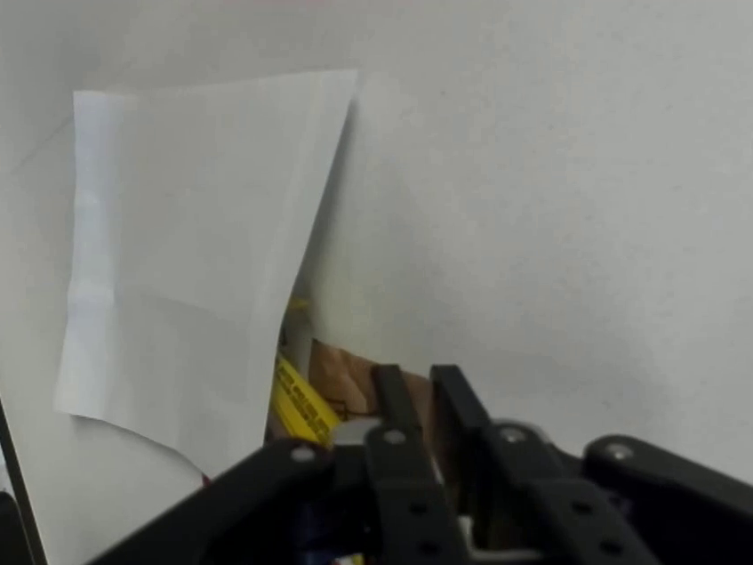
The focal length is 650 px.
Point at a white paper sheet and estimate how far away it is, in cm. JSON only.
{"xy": [189, 240], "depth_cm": 22.2}
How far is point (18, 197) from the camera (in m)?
0.28
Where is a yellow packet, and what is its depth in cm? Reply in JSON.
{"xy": [304, 404], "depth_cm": 18.1}
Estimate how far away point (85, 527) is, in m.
0.26
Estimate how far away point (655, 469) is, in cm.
11.5
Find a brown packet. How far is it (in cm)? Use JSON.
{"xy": [340, 382], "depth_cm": 18.2}
